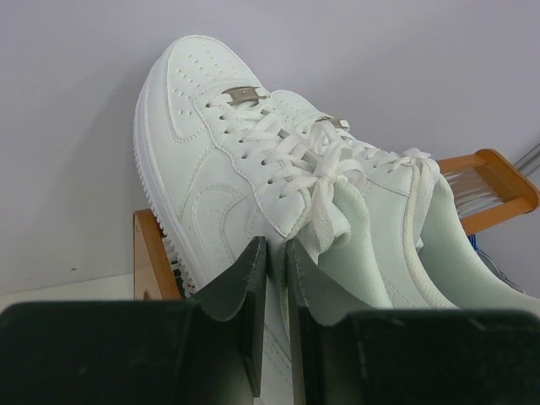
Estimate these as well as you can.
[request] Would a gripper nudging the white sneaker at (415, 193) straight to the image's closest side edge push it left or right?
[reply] right
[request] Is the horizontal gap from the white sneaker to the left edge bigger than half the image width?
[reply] yes
